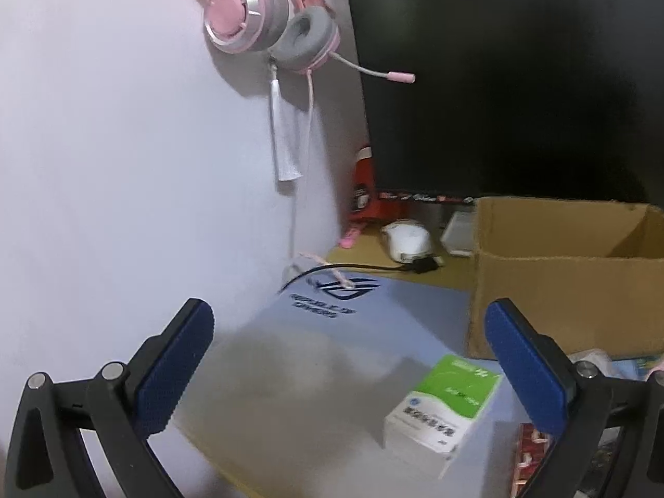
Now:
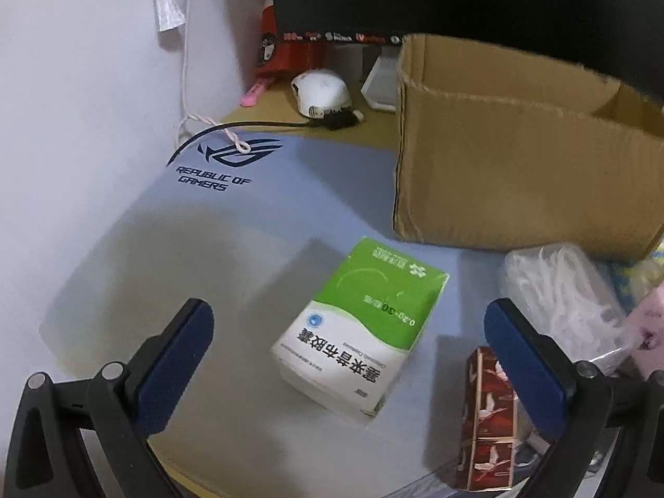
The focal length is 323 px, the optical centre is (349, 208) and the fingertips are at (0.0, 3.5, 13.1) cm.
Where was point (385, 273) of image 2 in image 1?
[460, 374]
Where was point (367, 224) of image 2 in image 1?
[447, 347]
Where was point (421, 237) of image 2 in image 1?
[486, 355]
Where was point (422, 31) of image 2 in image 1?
[490, 192]
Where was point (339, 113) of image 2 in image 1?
[424, 259]
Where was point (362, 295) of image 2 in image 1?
[445, 387]
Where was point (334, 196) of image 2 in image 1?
[422, 327]
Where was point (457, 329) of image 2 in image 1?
[509, 417]
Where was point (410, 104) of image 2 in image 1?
[480, 266]
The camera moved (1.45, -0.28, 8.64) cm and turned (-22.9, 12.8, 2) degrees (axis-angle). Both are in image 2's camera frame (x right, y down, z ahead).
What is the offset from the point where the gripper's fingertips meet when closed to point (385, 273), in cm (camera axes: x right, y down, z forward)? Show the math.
Match in image 1: (460, 374)
Lens distortion: too large to triangulate
Depth by eye: about 14.0 cm
Right of the camera = (x - centre x) * depth / focal length = (385 - 349) * 14.0 / 323 = 1.6 cm
Down from the camera = (y - centre y) * depth / focal length = (273 - 208) * 14.0 / 323 = 2.8 cm
From the fingertips = (right, down, depth) - fingertips = (1.6, 2.8, 14.0) - (0.0, 3.5, 13.1) = (1.6, -0.7, 0.9) cm
Between the fingers? maybe
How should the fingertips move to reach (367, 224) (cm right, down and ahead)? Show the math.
Match in image 1: (447, 347)
Lens distortion: too large to triangulate
Depth by eye: about 22.8 cm
Right of the camera = (x - centre x) * depth / focal length = (367 - 349) * 22.8 / 323 = 1.3 cm
Down from the camera = (y - centre y) * depth / focal length = (224 - 208) * 22.8 / 323 = 1.1 cm
From the fingertips = (right, down, depth) - fingertips = (1.3, 1.1, 22.8) - (0.0, 3.5, 13.1) = (1.3, -2.4, 9.7) cm
Between the fingers? no
